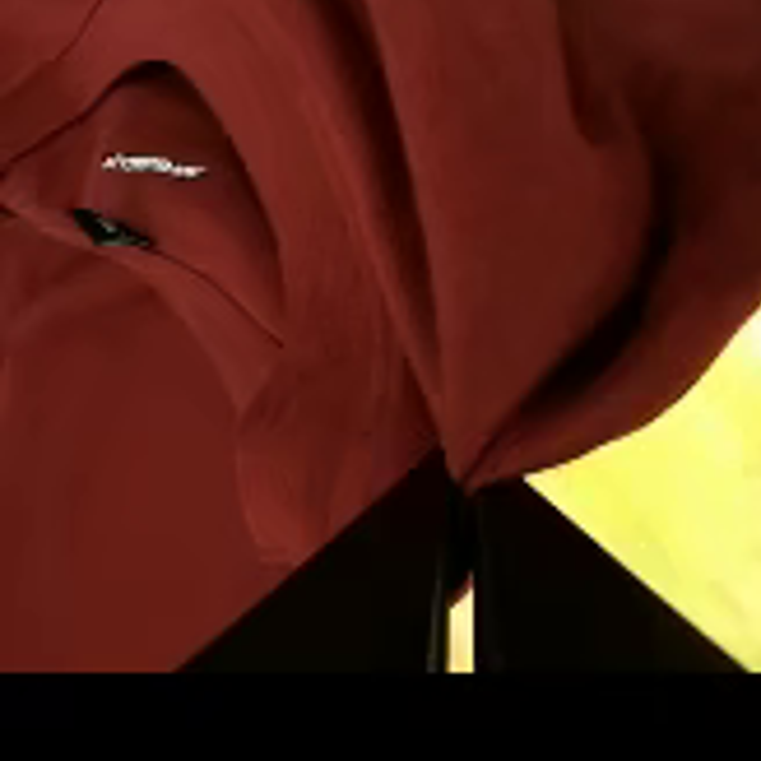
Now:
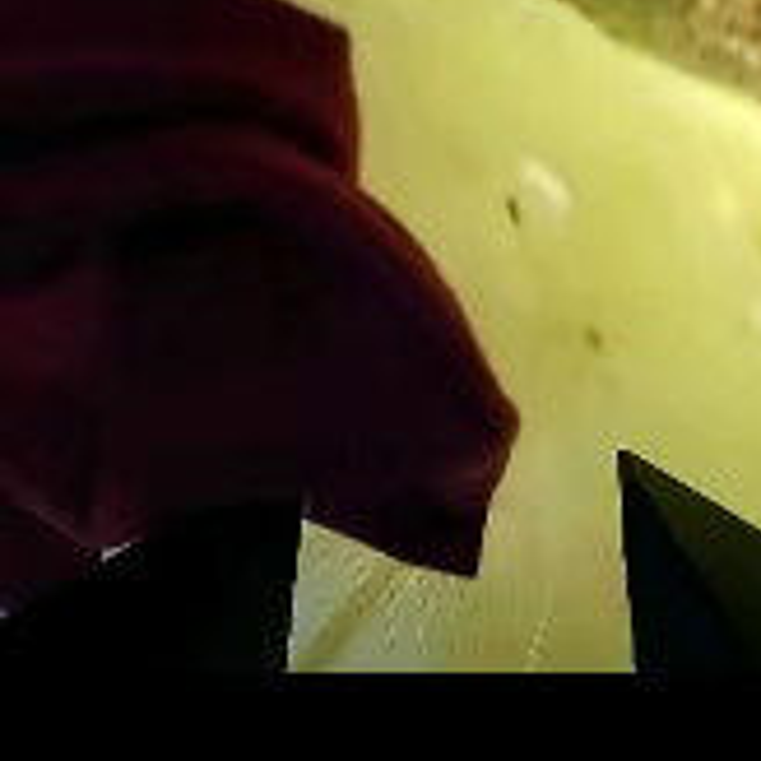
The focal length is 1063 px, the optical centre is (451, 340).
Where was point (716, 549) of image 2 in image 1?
on the gripper
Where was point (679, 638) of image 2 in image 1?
on the gripper
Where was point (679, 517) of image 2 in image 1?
on the gripper
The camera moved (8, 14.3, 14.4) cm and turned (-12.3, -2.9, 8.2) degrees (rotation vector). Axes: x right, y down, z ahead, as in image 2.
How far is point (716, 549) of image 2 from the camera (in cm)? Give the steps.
Same point in image 1: it moves with the camera, so can't triangulate
Depth: about 15.4 cm
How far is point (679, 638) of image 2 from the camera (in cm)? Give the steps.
Same point in image 1: it moves with the camera, so can't triangulate
Depth: about 16.3 cm
